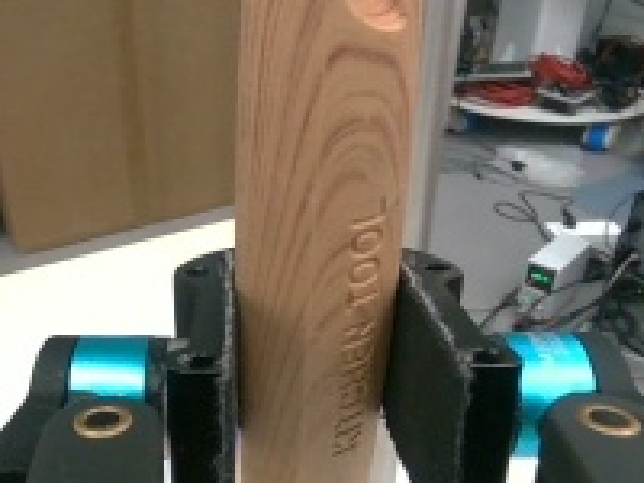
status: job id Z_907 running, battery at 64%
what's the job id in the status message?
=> the job id is Z_907.
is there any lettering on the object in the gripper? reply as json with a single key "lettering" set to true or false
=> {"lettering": true}
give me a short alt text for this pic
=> gripper holding a wooden kitchen tool upright
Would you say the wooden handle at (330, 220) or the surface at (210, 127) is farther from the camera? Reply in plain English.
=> I think the surface at (210, 127).
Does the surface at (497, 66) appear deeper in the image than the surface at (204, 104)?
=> Yes.
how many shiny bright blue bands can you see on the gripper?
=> two of them
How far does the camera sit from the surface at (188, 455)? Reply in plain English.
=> Roughly 0.08 m from the viewpoint.
